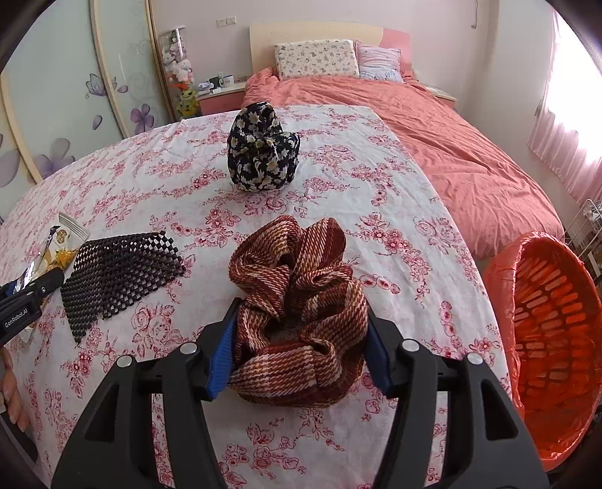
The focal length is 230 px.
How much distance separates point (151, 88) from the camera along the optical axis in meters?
1.342

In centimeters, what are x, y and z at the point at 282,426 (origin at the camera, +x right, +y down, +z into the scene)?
(-0.9, 8.7, 8.6)

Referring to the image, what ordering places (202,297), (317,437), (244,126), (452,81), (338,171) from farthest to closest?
(452,81) > (338,171) > (244,126) > (202,297) > (317,437)

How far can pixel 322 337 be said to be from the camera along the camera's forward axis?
8.8cm

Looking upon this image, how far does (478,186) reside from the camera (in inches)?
23.22

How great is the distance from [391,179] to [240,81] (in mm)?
2070

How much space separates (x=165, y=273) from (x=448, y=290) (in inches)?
7.45

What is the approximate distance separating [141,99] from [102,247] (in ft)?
6.324

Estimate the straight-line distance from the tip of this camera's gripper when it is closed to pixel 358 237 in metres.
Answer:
0.064

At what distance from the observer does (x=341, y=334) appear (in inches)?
3.44

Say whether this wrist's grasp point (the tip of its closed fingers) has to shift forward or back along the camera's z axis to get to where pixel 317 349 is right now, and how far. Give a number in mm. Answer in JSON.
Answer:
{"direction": "back", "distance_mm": 43}

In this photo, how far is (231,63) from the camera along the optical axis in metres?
1.516

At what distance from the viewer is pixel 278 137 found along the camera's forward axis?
161mm

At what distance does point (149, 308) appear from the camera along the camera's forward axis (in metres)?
0.125

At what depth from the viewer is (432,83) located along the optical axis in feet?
5.743

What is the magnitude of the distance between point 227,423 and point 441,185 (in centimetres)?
72.2

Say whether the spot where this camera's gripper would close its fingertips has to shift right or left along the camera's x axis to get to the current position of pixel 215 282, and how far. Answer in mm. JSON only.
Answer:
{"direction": "left", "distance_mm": 55}

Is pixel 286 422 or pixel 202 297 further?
pixel 202 297

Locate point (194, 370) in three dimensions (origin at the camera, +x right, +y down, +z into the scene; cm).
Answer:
(-3.6, 4.2, 6.4)

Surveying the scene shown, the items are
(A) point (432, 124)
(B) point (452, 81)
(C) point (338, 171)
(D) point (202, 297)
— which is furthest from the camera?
(B) point (452, 81)

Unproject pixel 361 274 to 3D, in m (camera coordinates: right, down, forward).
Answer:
(0.038, 0.018, 0.139)

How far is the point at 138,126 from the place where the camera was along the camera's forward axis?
4.157ft

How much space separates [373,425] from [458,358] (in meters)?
0.062

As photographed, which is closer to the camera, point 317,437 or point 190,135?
point 317,437

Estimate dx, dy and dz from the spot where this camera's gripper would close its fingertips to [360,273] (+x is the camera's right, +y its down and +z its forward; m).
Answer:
(0.036, -0.020, 0.010)

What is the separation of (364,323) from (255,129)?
0.157 m

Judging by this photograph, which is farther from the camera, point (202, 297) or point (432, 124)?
point (432, 124)
